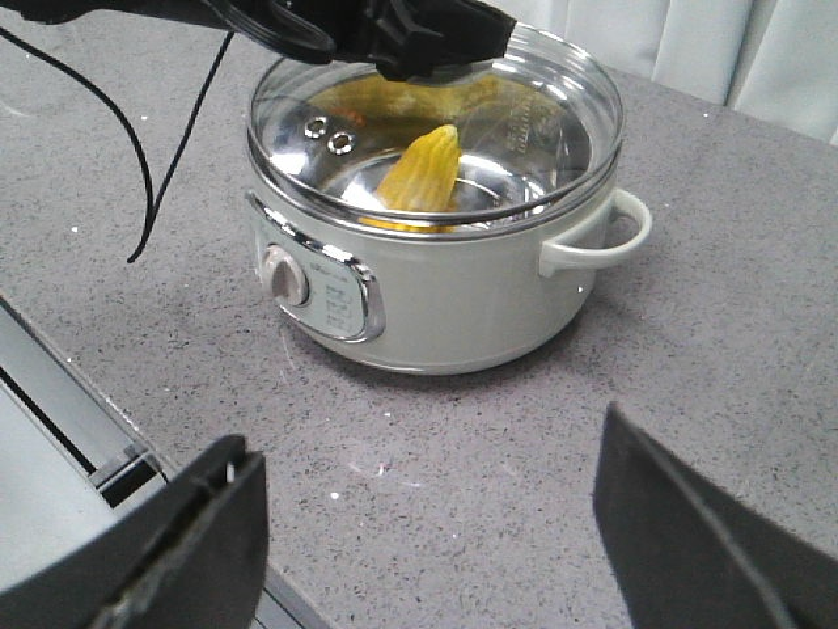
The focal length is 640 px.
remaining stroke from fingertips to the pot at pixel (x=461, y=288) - 238 mm.
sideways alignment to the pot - 21 mm right.
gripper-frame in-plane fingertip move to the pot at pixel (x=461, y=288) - 21 mm right, 49 mm down.
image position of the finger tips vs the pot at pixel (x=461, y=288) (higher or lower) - Lower.
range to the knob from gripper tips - 281 mm.
